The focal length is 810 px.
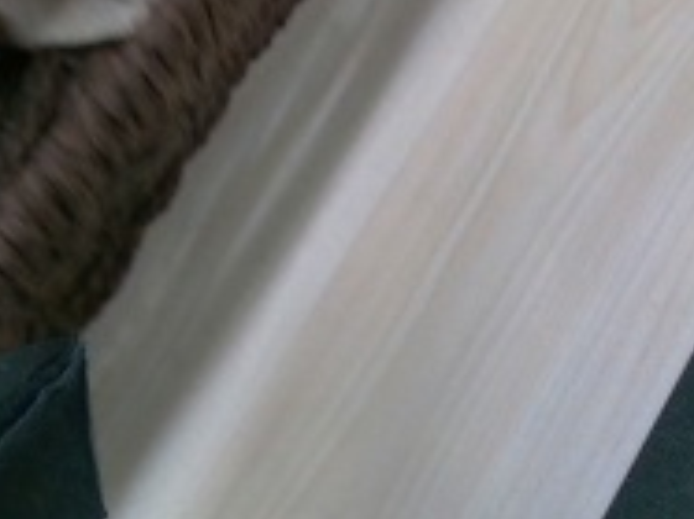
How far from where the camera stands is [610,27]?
25.3 centimetres

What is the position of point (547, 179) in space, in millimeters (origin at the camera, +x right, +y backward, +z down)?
(61, -244, -24)

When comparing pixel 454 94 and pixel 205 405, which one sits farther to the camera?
pixel 454 94

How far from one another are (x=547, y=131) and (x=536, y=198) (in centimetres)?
2.1

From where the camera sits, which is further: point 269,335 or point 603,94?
point 603,94

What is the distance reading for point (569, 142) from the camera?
24.6 centimetres

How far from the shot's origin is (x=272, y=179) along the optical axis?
230mm

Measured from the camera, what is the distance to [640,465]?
33.7 centimetres

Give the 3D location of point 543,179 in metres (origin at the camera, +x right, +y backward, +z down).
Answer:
(0.060, -0.244, -0.024)

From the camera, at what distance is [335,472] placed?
0.225m

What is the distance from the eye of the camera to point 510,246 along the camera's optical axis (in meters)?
0.240

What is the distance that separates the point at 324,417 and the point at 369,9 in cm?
11.9

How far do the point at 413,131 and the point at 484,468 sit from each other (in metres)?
0.101

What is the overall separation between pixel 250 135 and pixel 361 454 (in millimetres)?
95

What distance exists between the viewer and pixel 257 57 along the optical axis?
0.761 ft

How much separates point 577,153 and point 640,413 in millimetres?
82

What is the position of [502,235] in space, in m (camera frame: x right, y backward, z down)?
(0.047, -0.240, -0.007)

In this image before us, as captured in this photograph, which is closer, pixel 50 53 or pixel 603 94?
pixel 50 53

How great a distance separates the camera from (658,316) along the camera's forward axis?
0.245 m

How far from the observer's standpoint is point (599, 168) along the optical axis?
24.7 centimetres
